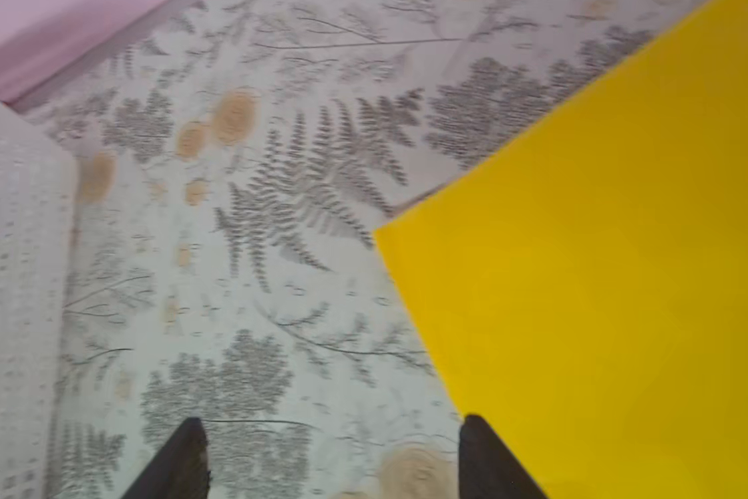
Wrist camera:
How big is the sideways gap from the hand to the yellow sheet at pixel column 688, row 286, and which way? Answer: right 14.4 centimetres
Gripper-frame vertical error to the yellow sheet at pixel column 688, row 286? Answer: down 2.6 centimetres
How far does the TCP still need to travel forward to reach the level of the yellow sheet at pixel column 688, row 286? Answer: about 8.1 centimetres
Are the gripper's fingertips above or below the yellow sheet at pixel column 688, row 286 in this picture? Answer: below
